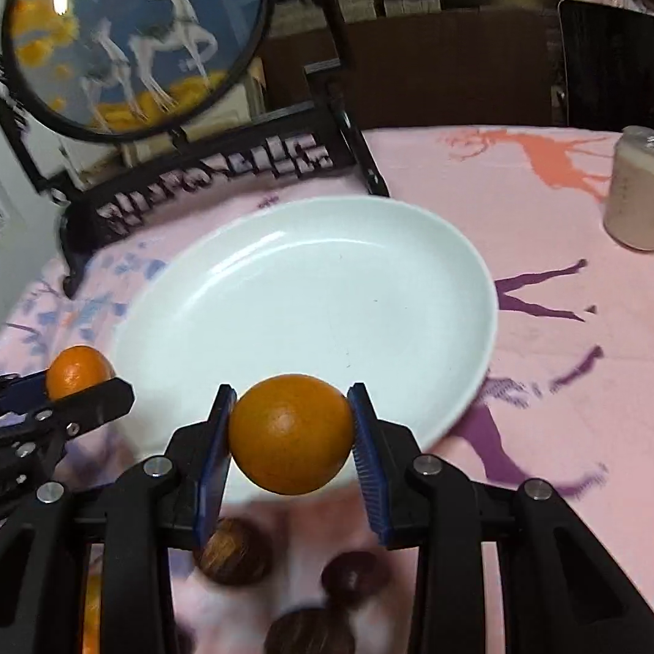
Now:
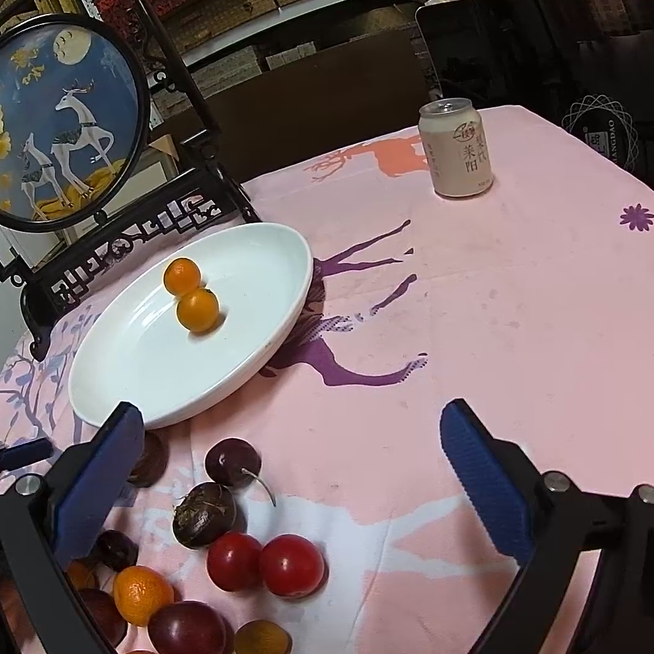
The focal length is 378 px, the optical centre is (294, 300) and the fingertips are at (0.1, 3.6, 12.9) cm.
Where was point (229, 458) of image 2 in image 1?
[362, 580]
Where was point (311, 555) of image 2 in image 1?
out of view
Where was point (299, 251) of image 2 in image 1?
[469, 266]
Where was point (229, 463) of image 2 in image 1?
[360, 586]
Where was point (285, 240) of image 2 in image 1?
[446, 242]
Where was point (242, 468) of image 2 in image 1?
[373, 592]
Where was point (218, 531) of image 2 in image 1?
out of view
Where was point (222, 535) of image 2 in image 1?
out of view
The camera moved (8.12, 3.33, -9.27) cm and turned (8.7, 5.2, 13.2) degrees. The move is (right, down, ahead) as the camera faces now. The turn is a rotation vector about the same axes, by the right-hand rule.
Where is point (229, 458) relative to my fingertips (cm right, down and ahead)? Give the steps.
In image 1: (362, 580)
Lens distortion: too large to triangulate
Depth by eye ≈ 19.6 cm
Right of the camera ≈ -3.6 cm
Down from the camera ≈ 8.9 cm
Offset = (right, down, depth) - fingertips = (-3.6, 8.9, 19.6) - (0.1, 3.6, 12.9) = (-3.7, 5.3, 6.7) cm
If I closed now, would that point be between the fingertips? no
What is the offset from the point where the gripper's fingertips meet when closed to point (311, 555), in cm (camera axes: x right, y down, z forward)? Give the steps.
In image 1: out of view, so can't triangulate
Depth by eye ≈ 13.9 cm
Right of the camera ≈ 0.7 cm
Down from the camera ≈ 11.3 cm
Offset = (right, down, depth) - fingertips = (0.7, 11.3, 13.9) - (0.1, 3.6, 12.9) = (0.6, 7.7, 1.0) cm
If I closed now, would that point be between the fingertips? no
